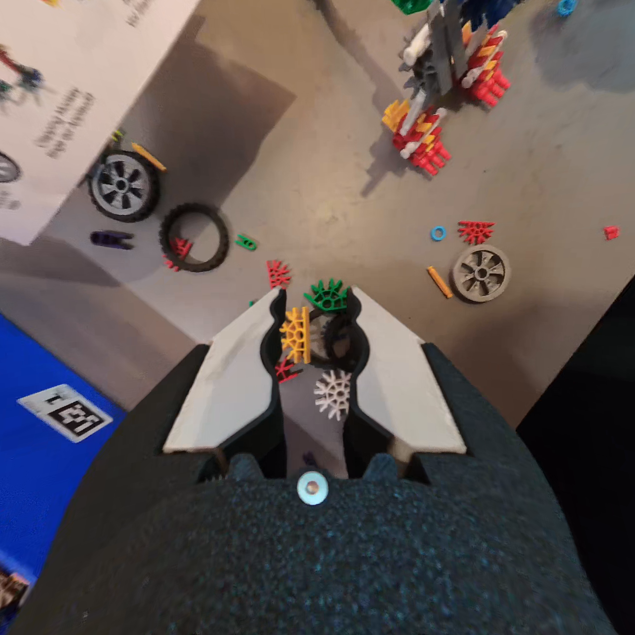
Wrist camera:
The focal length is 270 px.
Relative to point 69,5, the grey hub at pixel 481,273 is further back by 10.4 cm.
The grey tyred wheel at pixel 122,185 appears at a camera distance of 18.0 cm.
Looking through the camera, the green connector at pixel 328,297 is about 17.7 cm away.
